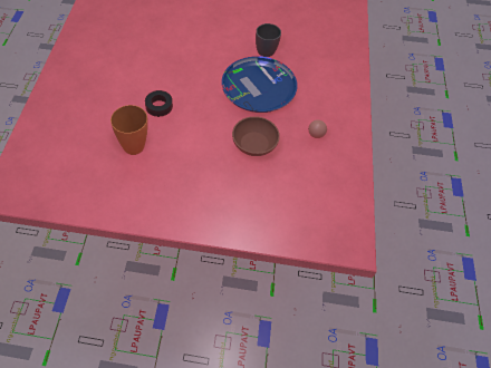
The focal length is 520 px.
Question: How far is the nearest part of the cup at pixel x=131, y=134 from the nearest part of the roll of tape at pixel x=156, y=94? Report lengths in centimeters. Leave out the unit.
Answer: 6.1

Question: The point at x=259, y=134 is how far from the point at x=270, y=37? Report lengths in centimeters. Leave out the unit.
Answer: 28.0

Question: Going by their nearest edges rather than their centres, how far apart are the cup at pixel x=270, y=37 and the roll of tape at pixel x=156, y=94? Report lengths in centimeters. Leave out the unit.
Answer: 24.1

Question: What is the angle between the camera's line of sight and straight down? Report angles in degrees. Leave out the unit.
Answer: 33

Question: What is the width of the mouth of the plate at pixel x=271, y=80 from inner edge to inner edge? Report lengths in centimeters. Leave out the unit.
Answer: 15.7

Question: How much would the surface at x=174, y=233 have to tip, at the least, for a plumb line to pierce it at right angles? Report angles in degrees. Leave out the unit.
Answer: 1

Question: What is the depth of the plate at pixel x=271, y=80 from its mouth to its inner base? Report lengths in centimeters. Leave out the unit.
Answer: 1.3

